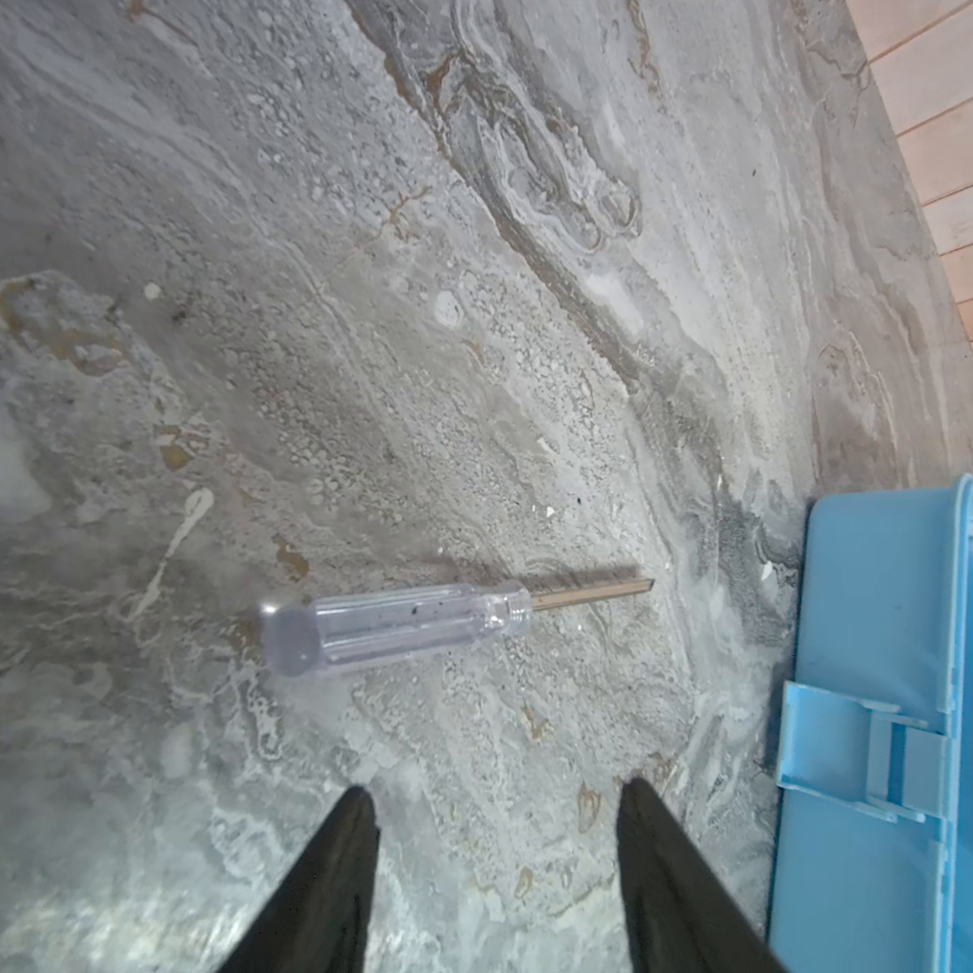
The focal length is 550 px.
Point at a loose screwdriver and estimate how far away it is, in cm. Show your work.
Pixel: (391, 627)
Endpoints: (453, 584), (462, 645)
Span in pixels = sqrt((462 - 453)^2 + (645 - 584)^2) = 62 px
Physical span ≈ 1.7 cm
Depth = focal length * physical span / span in pixels = 550 * 1.7 / 62 = 15.1 cm
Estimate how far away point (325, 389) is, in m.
0.141
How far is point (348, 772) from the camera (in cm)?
14.3
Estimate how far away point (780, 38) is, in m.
0.306
